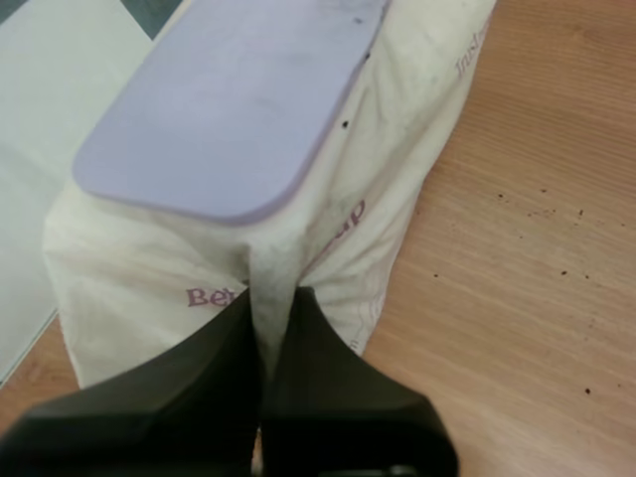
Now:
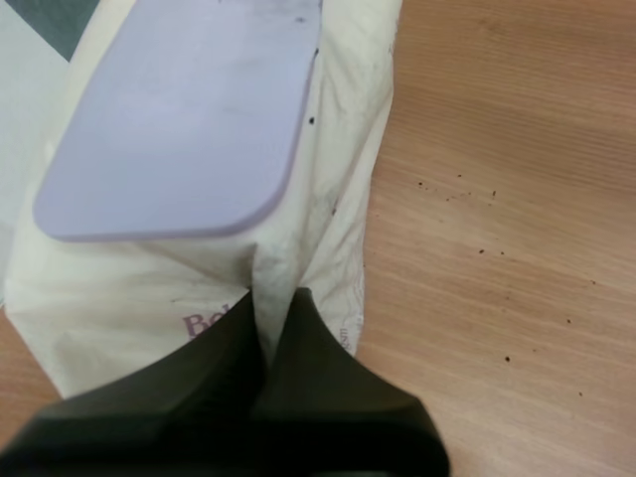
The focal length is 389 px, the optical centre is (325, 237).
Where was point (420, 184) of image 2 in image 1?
[500, 196]
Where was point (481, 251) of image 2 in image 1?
[564, 273]
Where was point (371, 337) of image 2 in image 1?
[439, 350]
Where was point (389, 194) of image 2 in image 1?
[466, 203]
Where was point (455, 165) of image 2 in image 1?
[539, 179]
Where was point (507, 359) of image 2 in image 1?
[587, 391]
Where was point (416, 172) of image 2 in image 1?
[497, 183]
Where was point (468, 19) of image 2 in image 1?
[561, 24]
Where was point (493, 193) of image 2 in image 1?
[580, 212]
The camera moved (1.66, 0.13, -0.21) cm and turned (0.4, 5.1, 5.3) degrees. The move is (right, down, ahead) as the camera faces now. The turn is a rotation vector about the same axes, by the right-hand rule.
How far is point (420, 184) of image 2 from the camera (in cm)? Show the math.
Same point in image 1: (500, 196)
Lens distortion: small
With the camera's turn undone = (500, 196) rotated by (-0.4, -5.1, -5.3) degrees = (456, 186)
Shift in x = 456 - 420 = 36 px
Pixels from centre = 456 - 325 = 131 px
Depth = (focal length · move right - pixels from centre · move ahead) / shift = (389 · 1.66 - 131 · (-0.21)) / 36 = (645.74 - (-27.51)) / 36 = 673.25 / 36 = 18.7 cm
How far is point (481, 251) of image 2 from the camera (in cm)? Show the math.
Same point in image 1: (564, 273)
Lens distortion: small
With the camera's turn undone = (564, 273) rotated by (-0.4, -5.1, -5.3) degrees = (521, 254)
Shift in x = 521 - 481 = 40 px
Pixels from centre = 521 - 325 = 196 px
Depth = (focal length · move right - pixels from centre · move ahead) / shift = (389 · 1.66 - 196 · (-0.21)) / 40 = (645.74 - (-41.16)) / 40 = 686.9 / 40 = 17.2 cm
